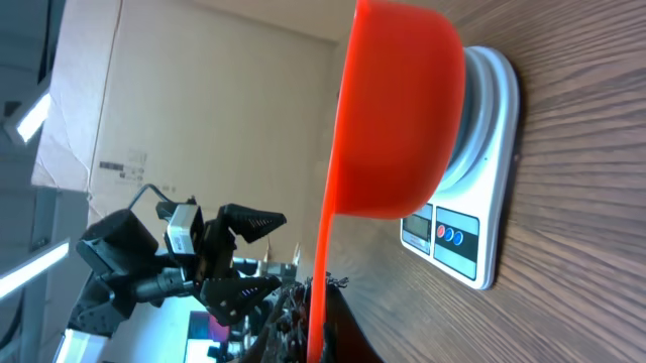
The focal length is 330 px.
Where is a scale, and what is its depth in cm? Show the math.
Position in the image: (449, 231)
Endpoints: (444, 270), (478, 47)
Apparent span = sqrt((478 - 444)**2 + (270 - 47)**2) = 226 px
Actual span ~ 21.0 cm
Distance from the camera = focal length * actual span / apparent span = 330 * 21.0 / 226 = 30.7 cm
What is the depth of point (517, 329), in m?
0.25
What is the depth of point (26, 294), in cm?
276.8
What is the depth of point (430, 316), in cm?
35.5
